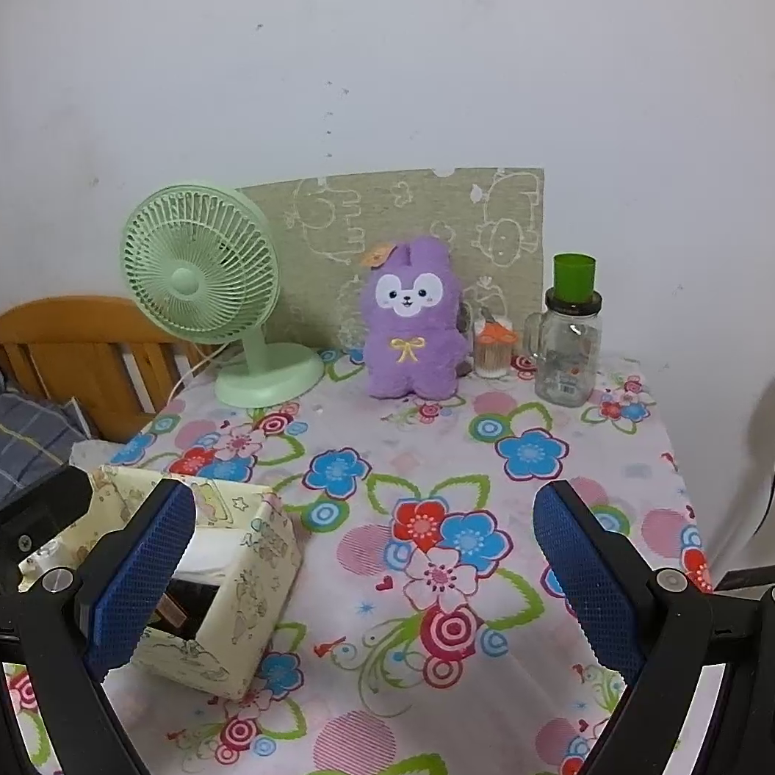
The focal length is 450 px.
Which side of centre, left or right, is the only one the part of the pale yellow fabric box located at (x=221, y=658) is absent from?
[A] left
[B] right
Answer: B
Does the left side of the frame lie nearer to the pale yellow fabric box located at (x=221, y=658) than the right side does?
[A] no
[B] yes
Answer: B
